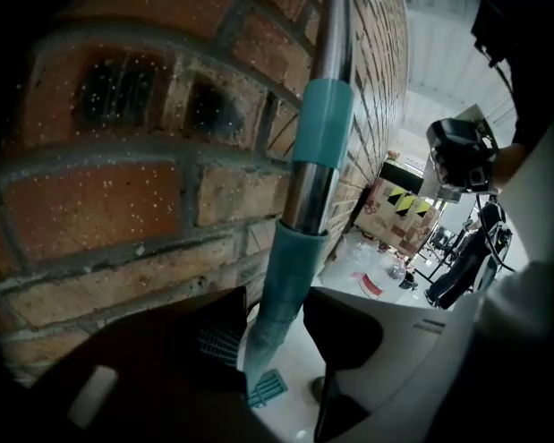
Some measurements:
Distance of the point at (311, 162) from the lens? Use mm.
52
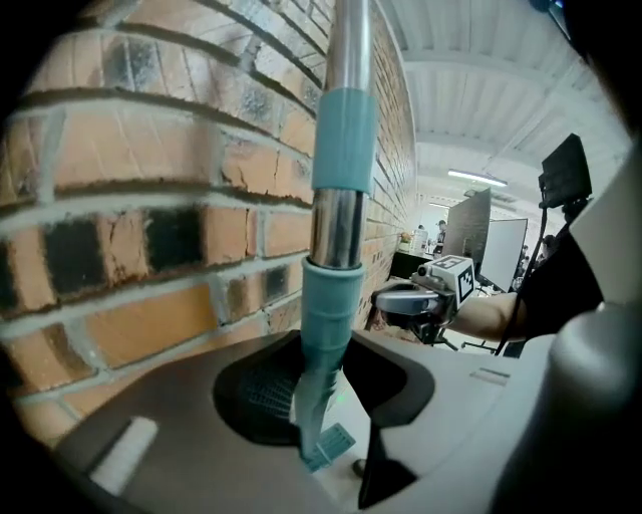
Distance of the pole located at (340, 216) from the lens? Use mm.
58
